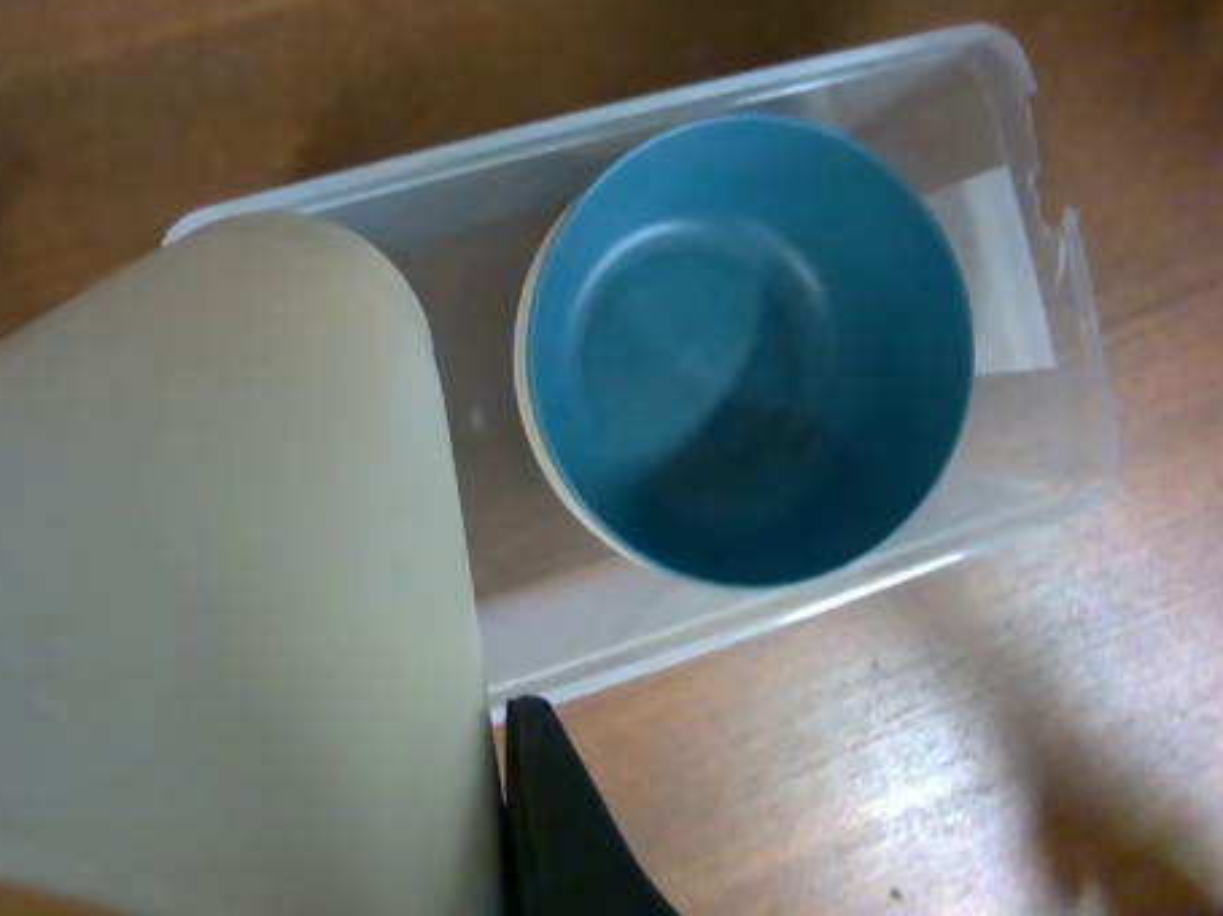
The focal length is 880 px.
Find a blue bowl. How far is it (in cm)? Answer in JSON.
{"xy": [747, 319], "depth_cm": 37.2}
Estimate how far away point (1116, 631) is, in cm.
44.1
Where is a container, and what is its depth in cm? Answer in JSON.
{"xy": [591, 620], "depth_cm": 39.5}
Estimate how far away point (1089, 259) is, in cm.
43.3
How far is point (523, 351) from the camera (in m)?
0.304
